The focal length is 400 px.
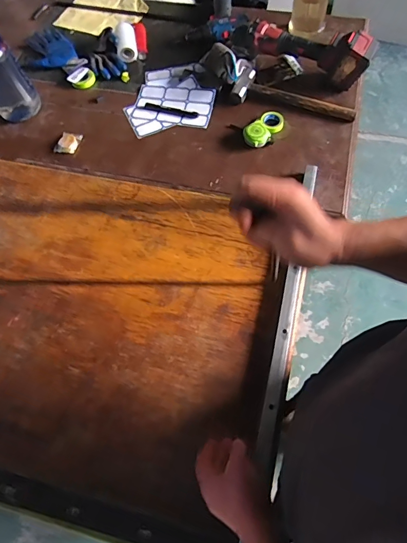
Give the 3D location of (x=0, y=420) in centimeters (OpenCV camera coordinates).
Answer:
(-35.4, 25.7, 74.0)

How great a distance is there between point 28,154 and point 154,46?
472 mm

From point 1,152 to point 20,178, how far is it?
0.12 m

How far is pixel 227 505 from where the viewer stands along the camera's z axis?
0.54 meters

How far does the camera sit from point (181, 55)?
3.583ft

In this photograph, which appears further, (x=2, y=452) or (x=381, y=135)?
(x=381, y=135)

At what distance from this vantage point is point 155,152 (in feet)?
3.13

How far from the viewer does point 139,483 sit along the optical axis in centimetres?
69.2

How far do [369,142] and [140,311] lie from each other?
145.7cm

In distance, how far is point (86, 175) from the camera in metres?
0.94

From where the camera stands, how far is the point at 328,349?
146.5 centimetres

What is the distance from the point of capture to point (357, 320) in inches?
58.74

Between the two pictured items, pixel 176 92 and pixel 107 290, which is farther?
pixel 176 92

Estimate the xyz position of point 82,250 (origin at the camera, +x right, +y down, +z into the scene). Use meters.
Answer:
(-0.257, -0.048, 0.863)

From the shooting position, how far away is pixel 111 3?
122.5cm

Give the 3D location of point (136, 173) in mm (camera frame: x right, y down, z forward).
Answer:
(-157, -233, 925)

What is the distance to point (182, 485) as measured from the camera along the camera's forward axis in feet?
2.23

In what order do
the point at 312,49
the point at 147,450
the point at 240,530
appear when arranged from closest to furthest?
1. the point at 240,530
2. the point at 147,450
3. the point at 312,49

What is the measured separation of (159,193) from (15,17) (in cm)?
95.0

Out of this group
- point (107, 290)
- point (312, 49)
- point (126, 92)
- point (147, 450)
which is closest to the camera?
point (147, 450)

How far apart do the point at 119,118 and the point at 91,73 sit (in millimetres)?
187

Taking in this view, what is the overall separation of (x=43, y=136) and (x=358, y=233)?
2.838 ft

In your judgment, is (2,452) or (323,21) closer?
(2,452)
